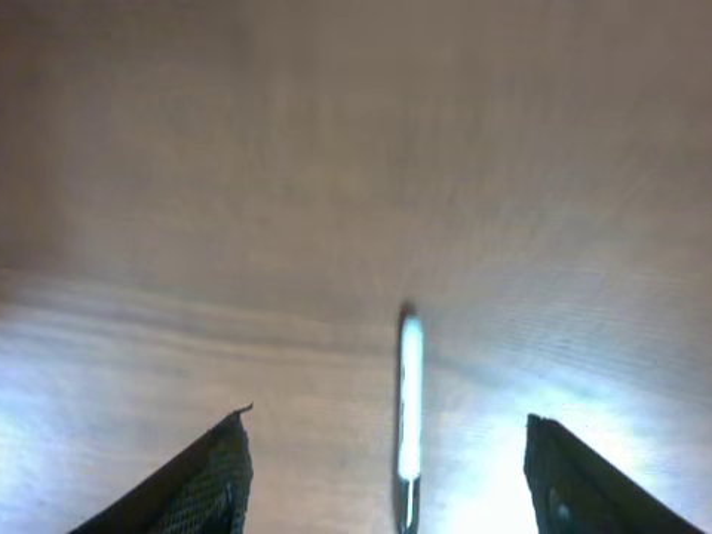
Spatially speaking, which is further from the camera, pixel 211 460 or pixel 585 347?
pixel 585 347

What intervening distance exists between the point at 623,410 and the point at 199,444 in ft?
0.771

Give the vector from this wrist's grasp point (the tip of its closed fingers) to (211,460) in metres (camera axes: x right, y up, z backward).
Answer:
(-0.029, 0.005, 0.019)

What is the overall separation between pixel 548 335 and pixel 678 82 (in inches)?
5.29

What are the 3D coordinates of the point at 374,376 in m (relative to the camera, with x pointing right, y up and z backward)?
(0.010, -0.057, -0.253)

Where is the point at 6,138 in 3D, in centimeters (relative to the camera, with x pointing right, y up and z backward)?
(-17.5, 6.5, -25.3)

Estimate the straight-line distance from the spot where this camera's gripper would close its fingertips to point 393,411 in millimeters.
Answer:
167

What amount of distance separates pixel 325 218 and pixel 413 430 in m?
0.117

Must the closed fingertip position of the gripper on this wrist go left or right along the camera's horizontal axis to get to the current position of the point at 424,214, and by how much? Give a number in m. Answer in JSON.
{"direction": "right", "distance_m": 0.027}

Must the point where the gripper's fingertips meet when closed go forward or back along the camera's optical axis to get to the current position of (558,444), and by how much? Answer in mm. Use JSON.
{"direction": "back", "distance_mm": 18}

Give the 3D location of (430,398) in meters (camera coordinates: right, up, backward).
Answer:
(0.040, -0.069, -0.252)

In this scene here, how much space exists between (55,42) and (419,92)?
0.582 feet

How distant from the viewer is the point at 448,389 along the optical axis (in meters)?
0.250

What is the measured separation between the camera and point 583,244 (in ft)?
0.749

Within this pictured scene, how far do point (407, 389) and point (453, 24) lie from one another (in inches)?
6.99

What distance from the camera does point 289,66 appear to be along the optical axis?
230 millimetres

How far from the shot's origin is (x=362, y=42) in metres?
0.224

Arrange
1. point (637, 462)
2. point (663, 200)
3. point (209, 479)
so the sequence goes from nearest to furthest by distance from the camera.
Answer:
1. point (209, 479)
2. point (663, 200)
3. point (637, 462)

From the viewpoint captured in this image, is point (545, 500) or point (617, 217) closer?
point (545, 500)

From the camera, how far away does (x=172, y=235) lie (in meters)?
0.252

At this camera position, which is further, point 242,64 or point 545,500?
point 242,64

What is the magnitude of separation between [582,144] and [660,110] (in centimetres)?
3.9

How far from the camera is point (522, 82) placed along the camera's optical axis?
0.219 meters

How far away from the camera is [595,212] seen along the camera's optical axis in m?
0.225

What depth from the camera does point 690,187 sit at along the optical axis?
0.714ft

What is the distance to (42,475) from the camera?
288mm

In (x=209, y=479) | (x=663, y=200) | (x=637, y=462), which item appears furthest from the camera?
(x=637, y=462)
